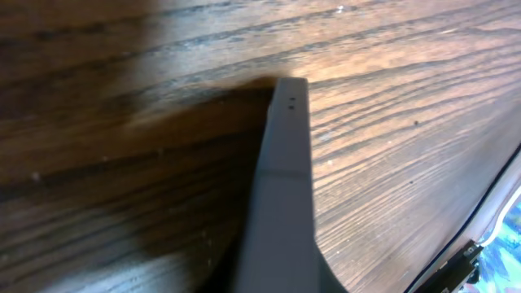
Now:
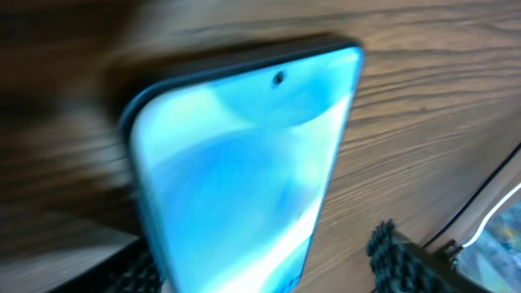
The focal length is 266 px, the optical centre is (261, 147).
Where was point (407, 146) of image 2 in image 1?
[405, 162]
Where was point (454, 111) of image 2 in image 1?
[450, 119]
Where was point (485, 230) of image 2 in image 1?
[504, 224]
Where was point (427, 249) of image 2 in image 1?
[445, 255]
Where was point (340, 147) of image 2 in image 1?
[330, 178]
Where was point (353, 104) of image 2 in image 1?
[336, 134]
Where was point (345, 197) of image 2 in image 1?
[345, 224]
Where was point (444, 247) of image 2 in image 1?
[463, 249]
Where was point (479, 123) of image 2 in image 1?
[478, 124]
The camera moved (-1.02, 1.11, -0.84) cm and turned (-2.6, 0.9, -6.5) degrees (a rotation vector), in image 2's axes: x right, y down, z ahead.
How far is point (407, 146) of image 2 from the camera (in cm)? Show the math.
Same point in image 1: (405, 162)
Lens distortion: small
With the camera's turn undone = (405, 162) rotated by (2.6, -0.9, 6.5) degrees = (397, 166)
Disparity in y = 166 - 146 = 20 px
Pixels from centre = 166 - 147 = 19 px
Depth = (focal length * move down - pixels from centre * move ahead) / disparity = (266 * 1.11 - 19 * (-0.84)) / 20 = (295.26 - (-15.96)) / 20 = 311.22 / 20 = 15.6 cm
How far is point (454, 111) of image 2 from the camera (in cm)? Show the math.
Same point in image 1: (450, 119)
Lens distortion: small
With the camera's turn undone = (450, 119) rotated by (2.6, -0.9, 6.5) degrees = (447, 128)
Disparity in y = 128 - 111 = 17 px
Pixels from centre = 128 - 147 = -19 px
Depth = (focal length * move down - pixels from centre * move ahead) / disparity = (266 * 1.11 - (-19) * (-0.84)) / 17 = (295.26 - 15.96) / 17 = 279.3 / 17 = 16.4 cm
